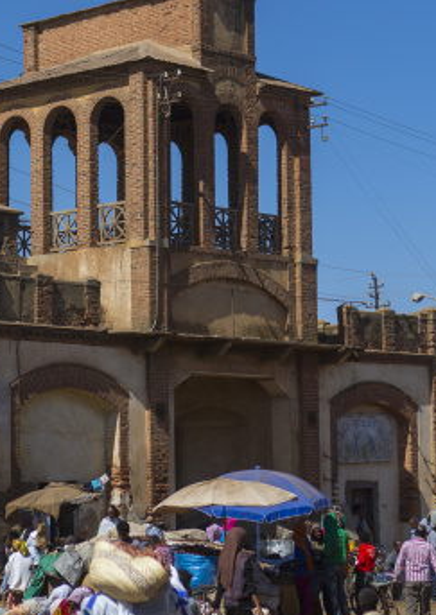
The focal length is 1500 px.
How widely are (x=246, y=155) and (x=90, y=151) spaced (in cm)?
368

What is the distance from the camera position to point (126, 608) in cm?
978

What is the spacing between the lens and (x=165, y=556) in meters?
17.9

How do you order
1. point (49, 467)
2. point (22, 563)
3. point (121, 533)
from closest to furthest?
point (121, 533) → point (22, 563) → point (49, 467)

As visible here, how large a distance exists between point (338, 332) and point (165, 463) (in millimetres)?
6606

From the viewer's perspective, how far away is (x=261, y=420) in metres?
34.1

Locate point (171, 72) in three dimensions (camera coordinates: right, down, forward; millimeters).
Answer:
(-968, -4877, 31079)

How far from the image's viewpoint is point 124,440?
29.9 metres

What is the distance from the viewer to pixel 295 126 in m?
34.2

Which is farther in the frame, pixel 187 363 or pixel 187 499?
pixel 187 363

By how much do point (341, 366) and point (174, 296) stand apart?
5.54 m

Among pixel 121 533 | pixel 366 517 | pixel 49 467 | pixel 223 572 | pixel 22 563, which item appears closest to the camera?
pixel 121 533

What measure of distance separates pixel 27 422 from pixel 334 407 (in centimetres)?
854

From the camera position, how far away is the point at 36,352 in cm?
2885

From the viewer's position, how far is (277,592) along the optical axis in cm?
2333

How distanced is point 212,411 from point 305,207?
16.8 ft

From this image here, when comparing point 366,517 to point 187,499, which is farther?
point 366,517

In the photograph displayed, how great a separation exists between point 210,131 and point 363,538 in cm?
943

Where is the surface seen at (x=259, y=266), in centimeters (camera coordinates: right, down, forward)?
(90, -90, 3289)

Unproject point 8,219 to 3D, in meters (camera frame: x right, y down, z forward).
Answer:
(-4.31, -1.81, 30.62)

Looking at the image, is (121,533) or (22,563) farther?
(22,563)

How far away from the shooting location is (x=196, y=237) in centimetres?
3193

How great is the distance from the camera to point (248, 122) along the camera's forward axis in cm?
3298
